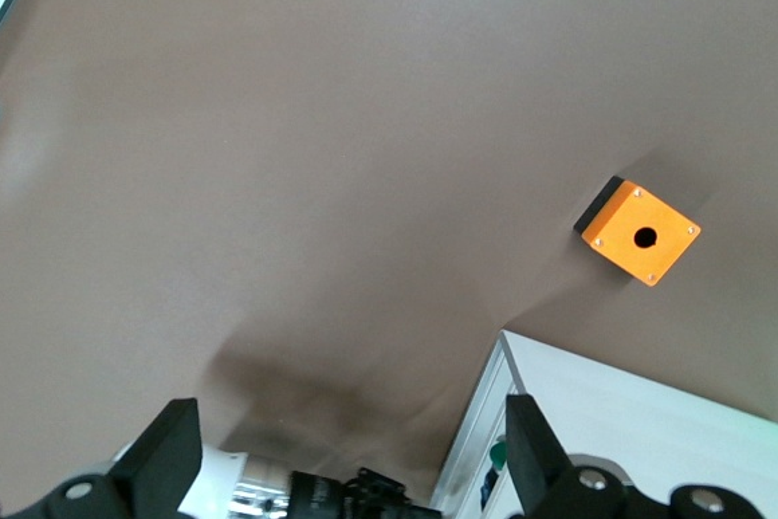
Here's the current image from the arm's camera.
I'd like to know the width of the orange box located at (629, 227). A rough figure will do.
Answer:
10 centimeters
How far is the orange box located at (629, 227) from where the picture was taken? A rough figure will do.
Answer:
49 centimeters or so.
